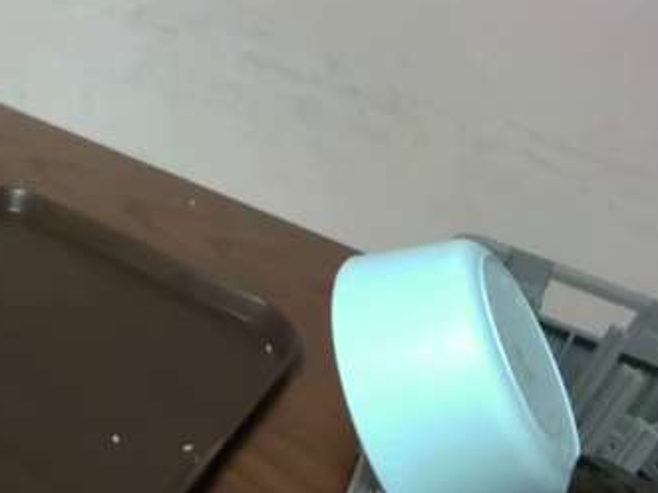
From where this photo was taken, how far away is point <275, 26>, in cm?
about 60.7 centimeters
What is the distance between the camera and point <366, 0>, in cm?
about 57.9 centimeters
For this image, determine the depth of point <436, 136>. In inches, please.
about 23.6 inches
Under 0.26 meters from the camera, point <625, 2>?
no
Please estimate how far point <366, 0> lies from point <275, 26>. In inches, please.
about 3.4 inches
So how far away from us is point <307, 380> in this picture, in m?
about 0.431 meters
